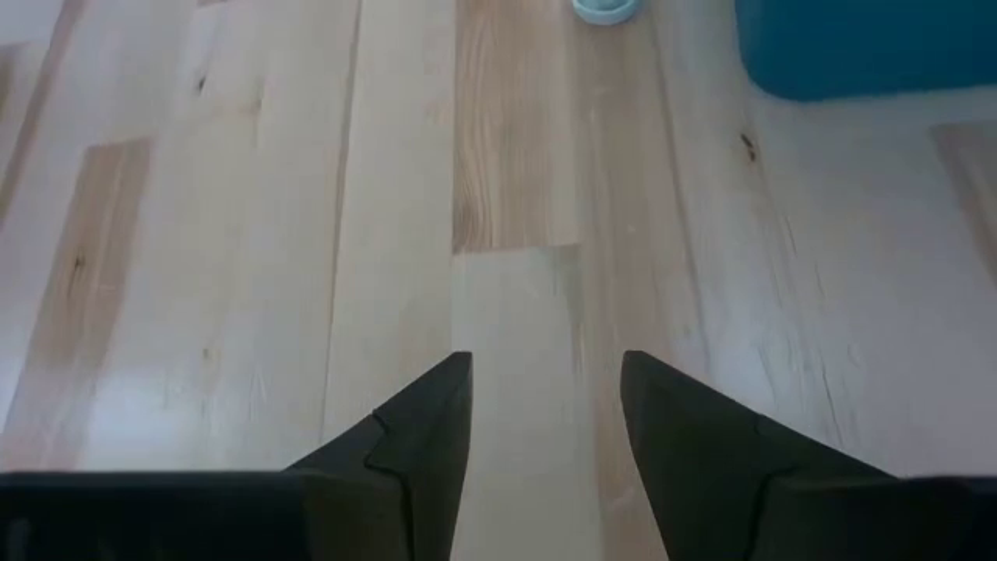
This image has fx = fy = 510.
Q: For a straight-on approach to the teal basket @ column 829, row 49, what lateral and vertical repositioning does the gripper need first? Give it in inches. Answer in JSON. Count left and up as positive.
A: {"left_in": -3, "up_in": 3}
